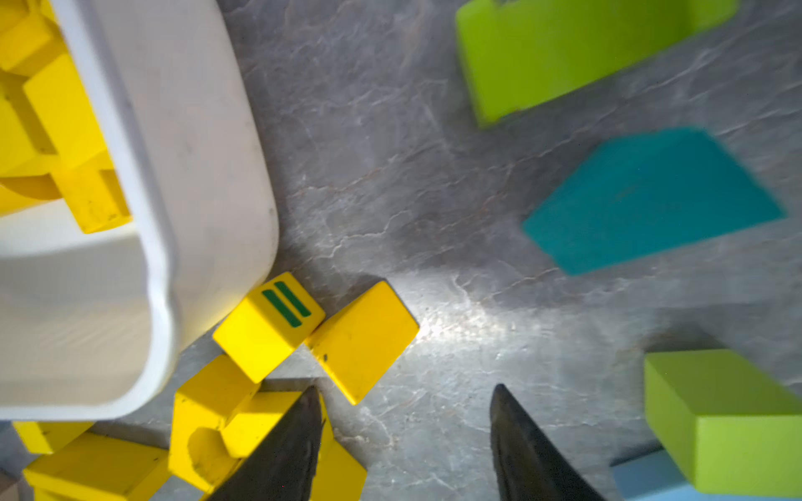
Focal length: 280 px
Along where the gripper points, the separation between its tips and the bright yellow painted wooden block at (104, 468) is 4 centimeters.
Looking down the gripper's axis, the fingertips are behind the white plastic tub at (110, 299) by 7 centimeters.
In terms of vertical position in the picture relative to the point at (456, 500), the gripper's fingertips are further up.
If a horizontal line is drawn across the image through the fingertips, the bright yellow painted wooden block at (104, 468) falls below it.
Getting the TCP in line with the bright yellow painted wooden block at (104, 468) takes 20 centimeters left and 12 centimeters down.
